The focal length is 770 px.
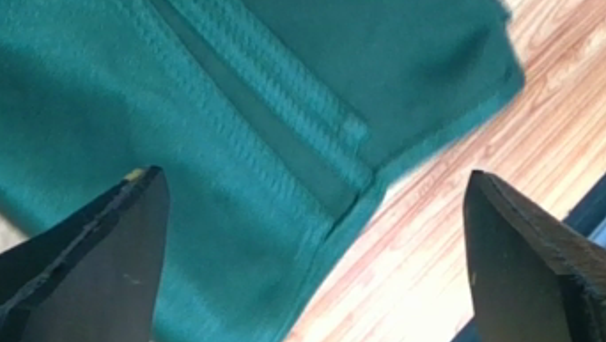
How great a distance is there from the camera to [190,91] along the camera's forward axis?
0.230m

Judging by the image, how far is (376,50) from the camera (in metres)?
0.256

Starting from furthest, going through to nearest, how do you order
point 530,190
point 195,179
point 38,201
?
point 530,190 → point 195,179 → point 38,201

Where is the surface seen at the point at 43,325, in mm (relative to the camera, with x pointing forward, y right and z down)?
(89, -29, 17)

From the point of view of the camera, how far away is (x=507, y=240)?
121 millimetres

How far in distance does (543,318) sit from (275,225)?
15.6cm

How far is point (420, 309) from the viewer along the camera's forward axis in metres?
0.300

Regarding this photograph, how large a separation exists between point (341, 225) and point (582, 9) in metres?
0.132

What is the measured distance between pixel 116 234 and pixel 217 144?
122 millimetres

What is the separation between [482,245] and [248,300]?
0.131 m

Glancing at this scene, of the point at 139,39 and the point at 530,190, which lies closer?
the point at 139,39

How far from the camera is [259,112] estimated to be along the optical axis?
0.796 ft

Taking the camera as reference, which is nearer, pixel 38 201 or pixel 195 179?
pixel 38 201

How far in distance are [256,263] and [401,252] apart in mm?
61

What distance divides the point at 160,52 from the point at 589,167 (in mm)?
194

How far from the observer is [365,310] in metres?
0.287

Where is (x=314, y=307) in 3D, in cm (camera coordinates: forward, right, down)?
(27.6, 0.4, 4.7)

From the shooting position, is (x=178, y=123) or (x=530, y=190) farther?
(x=530, y=190)

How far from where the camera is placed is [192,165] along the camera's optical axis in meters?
0.237

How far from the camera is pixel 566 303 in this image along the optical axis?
0.094 metres

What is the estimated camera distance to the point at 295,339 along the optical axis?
0.905 ft

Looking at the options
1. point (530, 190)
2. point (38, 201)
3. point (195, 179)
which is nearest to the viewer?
point (38, 201)

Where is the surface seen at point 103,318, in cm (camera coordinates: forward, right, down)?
(11.3, -2.9, 2.1)
